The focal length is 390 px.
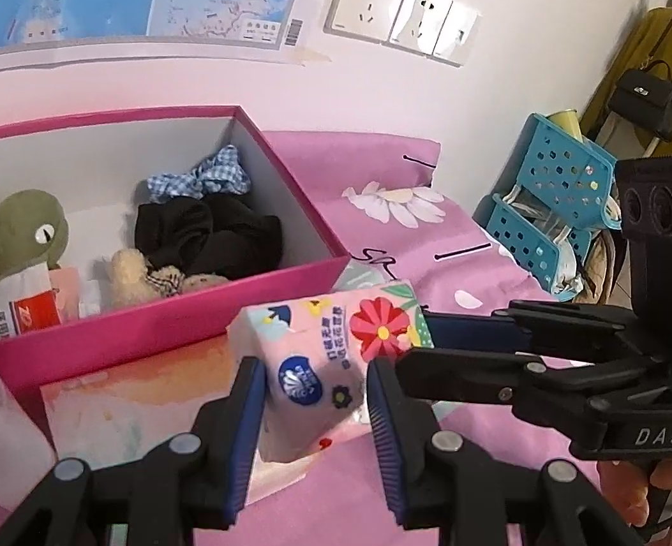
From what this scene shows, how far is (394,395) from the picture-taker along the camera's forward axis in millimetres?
100

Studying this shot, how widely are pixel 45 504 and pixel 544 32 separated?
81.0 cm

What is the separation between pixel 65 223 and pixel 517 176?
2.949ft

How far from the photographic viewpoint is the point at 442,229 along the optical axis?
1.523 ft

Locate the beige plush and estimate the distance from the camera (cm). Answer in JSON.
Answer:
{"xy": [146, 278], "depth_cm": 22.4}

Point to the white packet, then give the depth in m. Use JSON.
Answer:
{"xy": [6, 316], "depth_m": 0.162}

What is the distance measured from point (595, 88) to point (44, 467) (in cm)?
128.0

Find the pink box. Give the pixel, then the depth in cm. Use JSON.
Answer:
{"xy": [89, 342], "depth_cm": 14.8}

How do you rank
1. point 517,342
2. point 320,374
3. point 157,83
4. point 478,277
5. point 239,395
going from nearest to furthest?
point 239,395
point 320,374
point 517,342
point 157,83
point 478,277

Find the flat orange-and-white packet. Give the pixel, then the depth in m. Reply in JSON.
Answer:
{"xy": [139, 405], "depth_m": 0.160}

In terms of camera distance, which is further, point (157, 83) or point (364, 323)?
point (157, 83)

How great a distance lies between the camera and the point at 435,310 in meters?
0.362

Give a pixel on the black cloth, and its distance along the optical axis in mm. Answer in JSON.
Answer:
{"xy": [203, 240], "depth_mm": 254}

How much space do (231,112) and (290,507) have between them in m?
0.295

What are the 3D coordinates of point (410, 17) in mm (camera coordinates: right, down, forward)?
(90, -295, 379)

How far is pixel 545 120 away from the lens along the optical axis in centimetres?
69.8

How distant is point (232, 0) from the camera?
26.9 centimetres

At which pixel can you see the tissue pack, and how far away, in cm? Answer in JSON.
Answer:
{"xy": [331, 354], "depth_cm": 12.7}

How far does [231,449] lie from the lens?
7.7 cm

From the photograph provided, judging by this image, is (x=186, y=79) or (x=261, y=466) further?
(x=186, y=79)

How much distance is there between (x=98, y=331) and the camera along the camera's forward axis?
0.484 ft

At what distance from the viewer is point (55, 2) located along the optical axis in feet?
0.583

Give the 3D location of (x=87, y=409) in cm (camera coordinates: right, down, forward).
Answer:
(-11.4, 6.4, 14.7)
